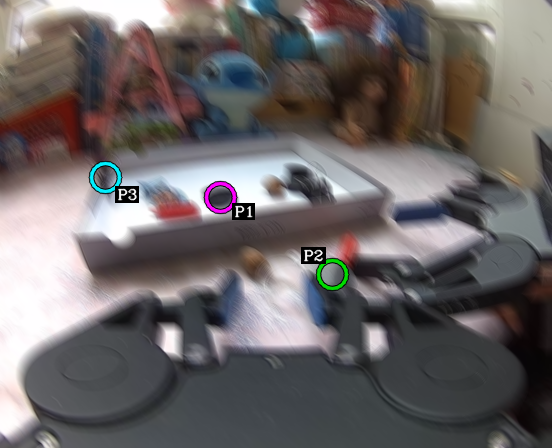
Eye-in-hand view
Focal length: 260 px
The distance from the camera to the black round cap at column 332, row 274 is 171 mm.
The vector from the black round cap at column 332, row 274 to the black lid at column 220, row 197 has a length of 152 mm.
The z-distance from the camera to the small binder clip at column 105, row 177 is 242 mm.
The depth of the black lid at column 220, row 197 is 270 mm.
